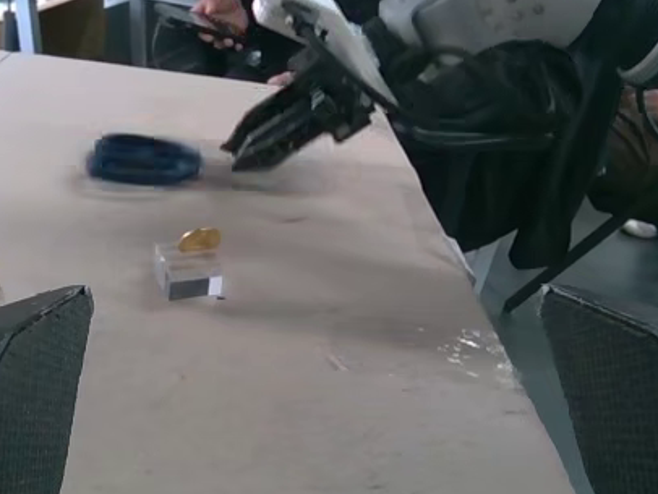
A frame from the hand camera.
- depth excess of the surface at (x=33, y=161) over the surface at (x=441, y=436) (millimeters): 147
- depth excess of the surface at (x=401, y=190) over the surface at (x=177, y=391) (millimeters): 214
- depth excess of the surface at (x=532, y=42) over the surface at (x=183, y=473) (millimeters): 168
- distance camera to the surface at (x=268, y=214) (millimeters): 404
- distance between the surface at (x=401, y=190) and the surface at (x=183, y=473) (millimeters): 297
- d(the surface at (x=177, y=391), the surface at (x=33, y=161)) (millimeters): 239
